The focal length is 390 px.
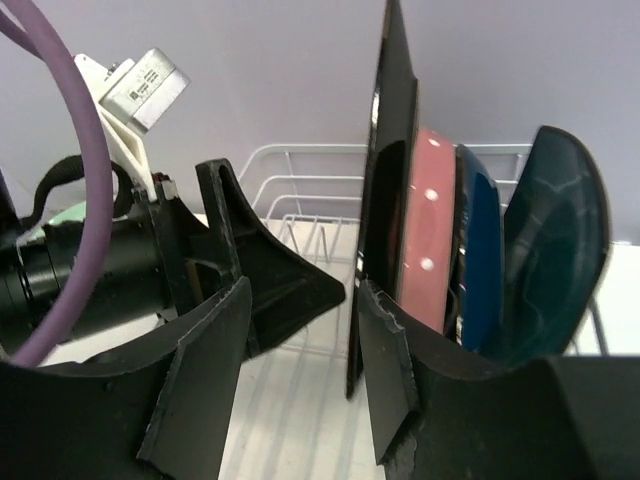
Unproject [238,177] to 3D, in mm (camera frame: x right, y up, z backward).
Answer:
(-101, 84, -483)

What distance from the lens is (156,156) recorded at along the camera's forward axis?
1.598 feet

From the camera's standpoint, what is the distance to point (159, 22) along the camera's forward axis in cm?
34.8

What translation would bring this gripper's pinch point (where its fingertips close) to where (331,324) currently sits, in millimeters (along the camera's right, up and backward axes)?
(17, -62, -243)

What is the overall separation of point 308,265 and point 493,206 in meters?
0.14

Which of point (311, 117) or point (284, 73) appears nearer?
point (284, 73)

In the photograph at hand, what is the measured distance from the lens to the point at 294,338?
1.276 feet

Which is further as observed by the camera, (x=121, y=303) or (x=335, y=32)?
(x=335, y=32)

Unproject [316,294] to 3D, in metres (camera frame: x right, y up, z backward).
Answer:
(-0.002, -0.029, -0.231)

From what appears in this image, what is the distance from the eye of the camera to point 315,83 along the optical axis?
36.3 centimetres

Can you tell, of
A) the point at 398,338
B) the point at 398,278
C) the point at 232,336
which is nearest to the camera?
the point at 398,338

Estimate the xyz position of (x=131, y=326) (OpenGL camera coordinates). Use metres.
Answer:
(-0.209, -0.089, -0.431)

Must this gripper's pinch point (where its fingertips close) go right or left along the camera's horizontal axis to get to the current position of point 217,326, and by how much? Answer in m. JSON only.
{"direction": "left", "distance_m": 0.020}

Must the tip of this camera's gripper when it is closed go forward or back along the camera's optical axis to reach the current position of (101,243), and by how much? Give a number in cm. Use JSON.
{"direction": "back", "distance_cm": 2.6}

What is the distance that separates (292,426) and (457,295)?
0.19 meters

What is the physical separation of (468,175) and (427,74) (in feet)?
0.36

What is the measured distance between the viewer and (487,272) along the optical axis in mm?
257

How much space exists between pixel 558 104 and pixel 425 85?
10.9cm

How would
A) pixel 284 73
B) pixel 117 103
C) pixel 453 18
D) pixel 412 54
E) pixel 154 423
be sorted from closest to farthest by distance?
pixel 154 423 < pixel 117 103 < pixel 453 18 < pixel 412 54 < pixel 284 73

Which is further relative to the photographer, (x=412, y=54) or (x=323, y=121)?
(x=323, y=121)

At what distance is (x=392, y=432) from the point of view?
0.09 meters

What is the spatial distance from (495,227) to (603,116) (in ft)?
0.50

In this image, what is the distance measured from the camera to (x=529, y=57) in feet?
0.98

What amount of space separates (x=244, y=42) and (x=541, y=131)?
25.7 cm

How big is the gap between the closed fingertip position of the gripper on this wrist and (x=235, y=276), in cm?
4.8

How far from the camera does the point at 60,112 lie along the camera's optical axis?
1.499ft

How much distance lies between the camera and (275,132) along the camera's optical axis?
41.8cm
